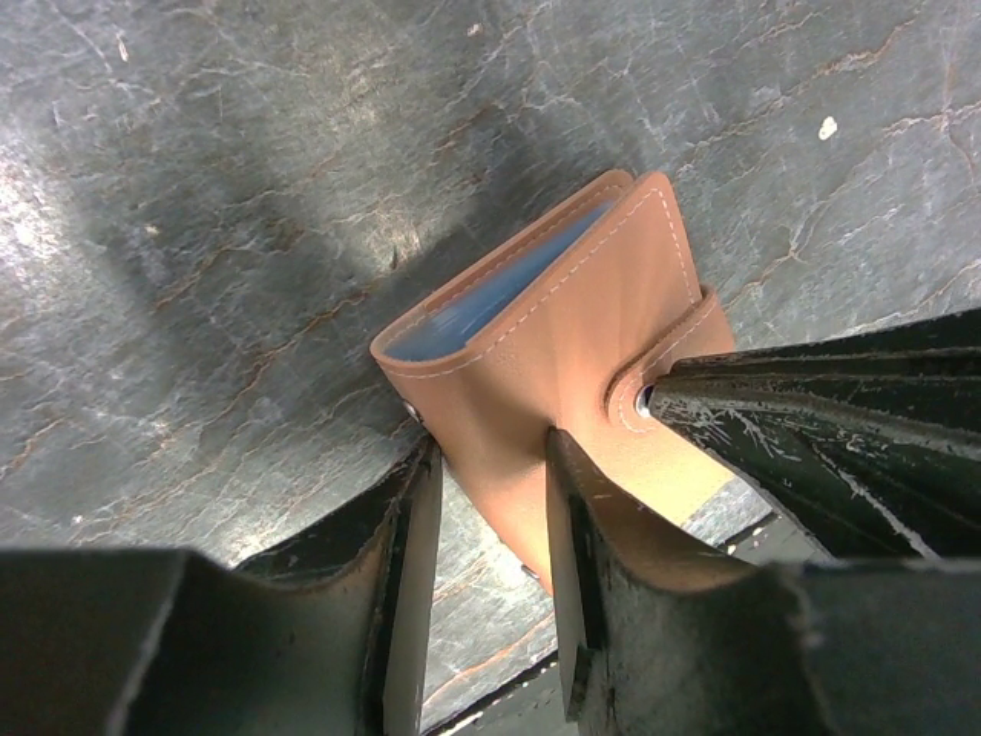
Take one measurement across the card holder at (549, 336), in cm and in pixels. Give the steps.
Real size: about 7.9 cm
Opposite edges: (456, 476), (717, 297)
Size in the image = sqrt((717 - 456)^2 + (476 - 297)^2) = 316 px
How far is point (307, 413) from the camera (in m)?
0.13
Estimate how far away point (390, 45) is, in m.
0.11
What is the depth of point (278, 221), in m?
0.11
